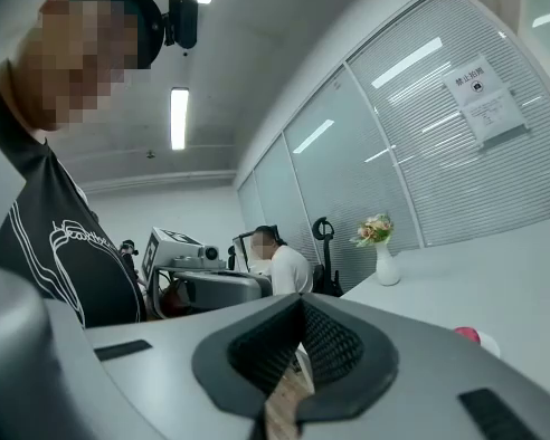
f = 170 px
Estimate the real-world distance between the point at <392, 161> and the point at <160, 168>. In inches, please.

180.6 inches.

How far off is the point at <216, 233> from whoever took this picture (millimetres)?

3828 millimetres.

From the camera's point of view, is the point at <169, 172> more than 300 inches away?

No.

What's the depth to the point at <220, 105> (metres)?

2.869 metres.

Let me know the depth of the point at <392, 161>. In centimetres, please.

96.6 centimetres.

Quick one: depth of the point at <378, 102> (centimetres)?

94.4 centimetres.

